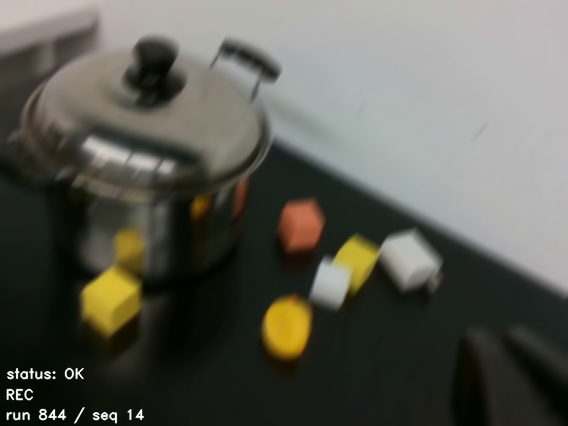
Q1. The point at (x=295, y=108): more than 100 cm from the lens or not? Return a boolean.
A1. false

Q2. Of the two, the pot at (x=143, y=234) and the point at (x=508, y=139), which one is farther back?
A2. point at (x=508, y=139)

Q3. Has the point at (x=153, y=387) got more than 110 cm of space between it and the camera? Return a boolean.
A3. false

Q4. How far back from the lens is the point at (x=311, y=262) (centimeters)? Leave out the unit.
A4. 60.7

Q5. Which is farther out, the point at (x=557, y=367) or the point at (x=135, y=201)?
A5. point at (x=135, y=201)

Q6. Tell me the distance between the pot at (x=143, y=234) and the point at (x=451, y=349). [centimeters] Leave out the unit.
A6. 33.0

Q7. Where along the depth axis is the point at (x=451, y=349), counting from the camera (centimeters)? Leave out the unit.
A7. 55.9

